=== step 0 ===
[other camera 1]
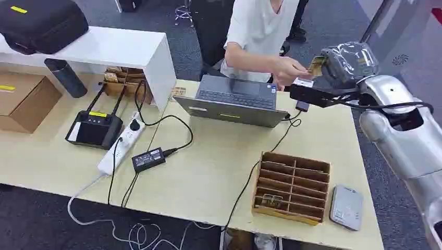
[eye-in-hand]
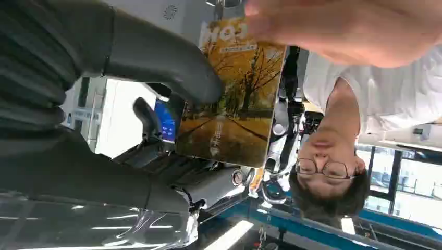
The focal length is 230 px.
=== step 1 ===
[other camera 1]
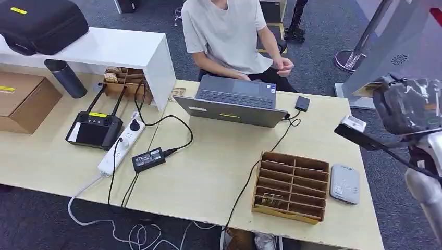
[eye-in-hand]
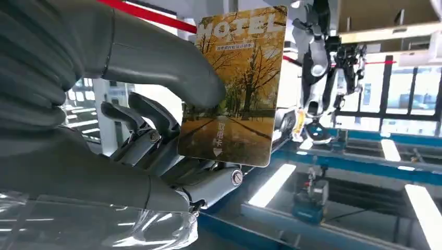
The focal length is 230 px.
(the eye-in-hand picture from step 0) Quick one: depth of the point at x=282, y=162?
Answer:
1.8 meters
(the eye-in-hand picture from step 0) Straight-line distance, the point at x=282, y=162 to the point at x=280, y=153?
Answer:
0.1 meters
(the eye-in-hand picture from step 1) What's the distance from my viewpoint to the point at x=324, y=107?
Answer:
1.8 meters
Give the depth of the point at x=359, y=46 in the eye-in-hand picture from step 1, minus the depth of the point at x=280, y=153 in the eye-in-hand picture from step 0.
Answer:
1.9 meters
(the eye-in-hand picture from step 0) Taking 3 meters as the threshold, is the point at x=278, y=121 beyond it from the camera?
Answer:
No
